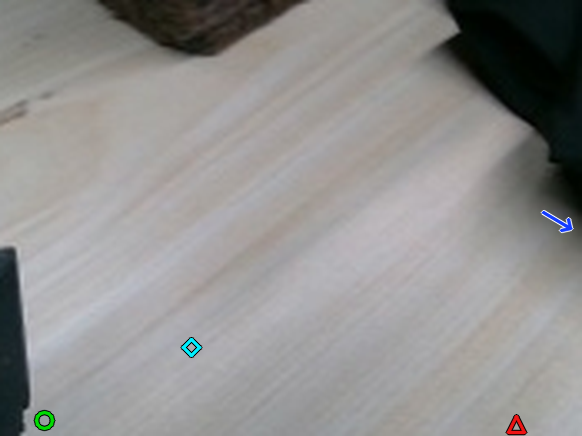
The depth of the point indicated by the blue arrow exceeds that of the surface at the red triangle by 3 cm.
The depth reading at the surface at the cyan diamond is 15 cm.
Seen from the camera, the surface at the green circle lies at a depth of 14 cm.
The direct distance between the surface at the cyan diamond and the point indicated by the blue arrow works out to 9 cm.
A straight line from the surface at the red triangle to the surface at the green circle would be 9 cm long.
